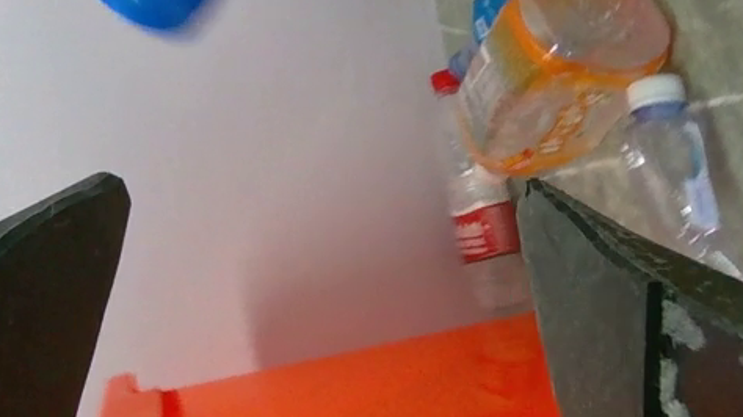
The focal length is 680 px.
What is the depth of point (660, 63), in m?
0.410
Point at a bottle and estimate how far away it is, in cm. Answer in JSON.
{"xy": [577, 39], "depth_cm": 39.3}
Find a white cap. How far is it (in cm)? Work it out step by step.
Pixel: (660, 90)
Opposite edges: (628, 95), (683, 85)
Apparent size = sqrt((683 - 628)**2 + (95 - 85)**2) = 56 px
Actual size ~ 3.2 cm
Depth = focal length * actual size / apparent size = 680 * 3.2 / 56 = 38.9 cm
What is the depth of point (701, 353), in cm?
7.2
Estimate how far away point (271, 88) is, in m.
0.692
